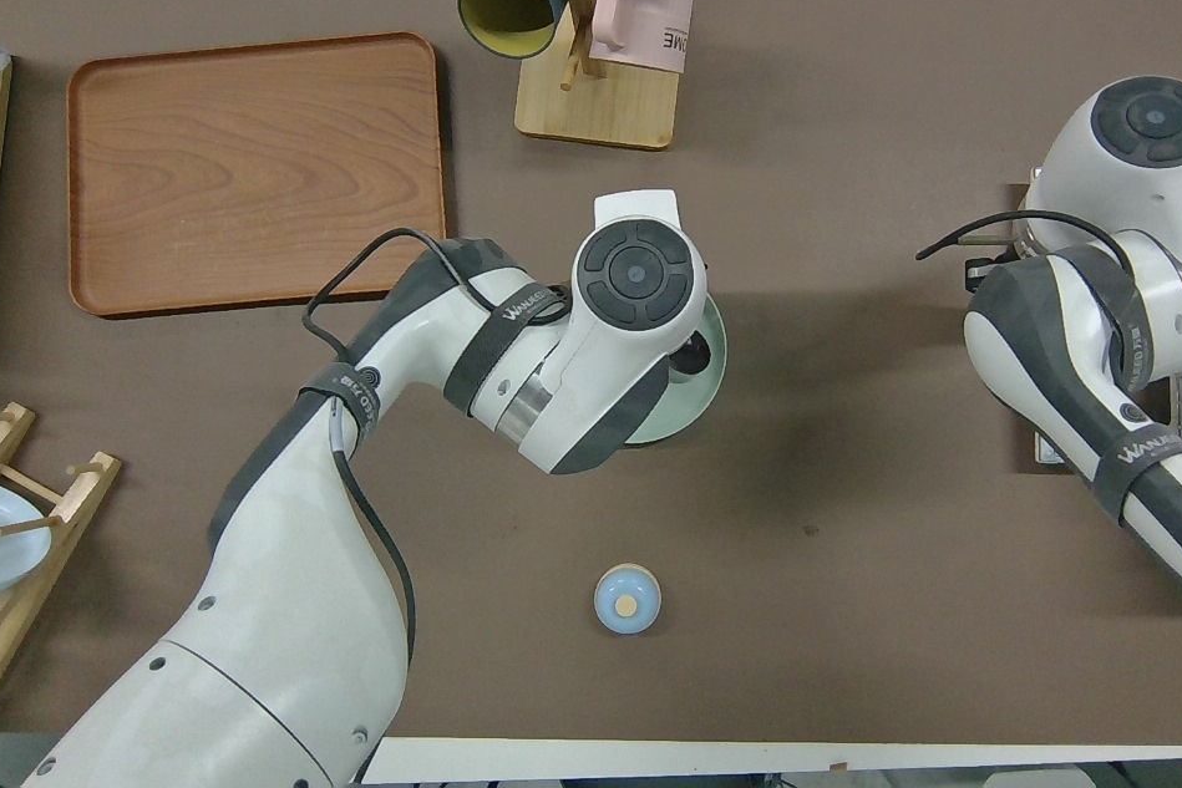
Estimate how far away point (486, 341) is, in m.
0.53
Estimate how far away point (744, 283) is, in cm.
85.9
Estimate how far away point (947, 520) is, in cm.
84.1
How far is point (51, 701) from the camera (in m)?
0.81
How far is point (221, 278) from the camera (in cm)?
84.8
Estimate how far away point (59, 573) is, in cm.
81.9
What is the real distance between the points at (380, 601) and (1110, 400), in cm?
39.9
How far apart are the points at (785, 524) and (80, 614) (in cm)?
68.3
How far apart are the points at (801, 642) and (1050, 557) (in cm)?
26.0
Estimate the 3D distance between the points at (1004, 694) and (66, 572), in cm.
91.0
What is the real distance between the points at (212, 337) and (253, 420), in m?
0.09
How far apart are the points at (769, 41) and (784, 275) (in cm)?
24.5
